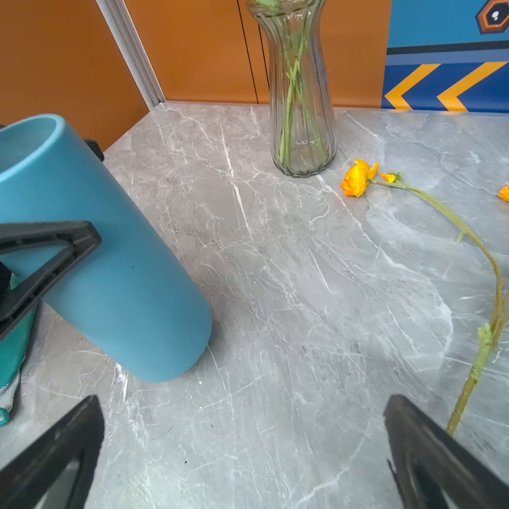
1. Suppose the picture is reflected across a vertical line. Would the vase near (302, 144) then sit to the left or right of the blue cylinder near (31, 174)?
left
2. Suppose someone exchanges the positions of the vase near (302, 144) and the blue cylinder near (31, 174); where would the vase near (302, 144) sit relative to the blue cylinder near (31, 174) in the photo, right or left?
left
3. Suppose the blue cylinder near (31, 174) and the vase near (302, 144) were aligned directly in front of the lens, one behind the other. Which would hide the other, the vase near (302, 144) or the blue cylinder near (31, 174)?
the blue cylinder
